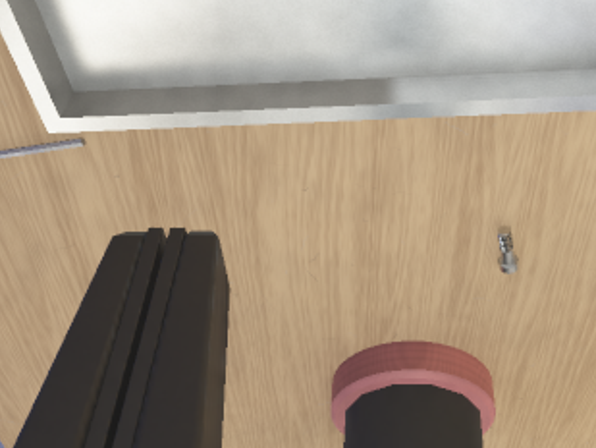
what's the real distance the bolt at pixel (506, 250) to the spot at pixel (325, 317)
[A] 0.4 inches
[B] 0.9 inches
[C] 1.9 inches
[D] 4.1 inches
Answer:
D
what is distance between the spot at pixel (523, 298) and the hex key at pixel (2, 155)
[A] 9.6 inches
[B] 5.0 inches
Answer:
A
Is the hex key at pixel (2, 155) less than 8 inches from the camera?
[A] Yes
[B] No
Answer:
B
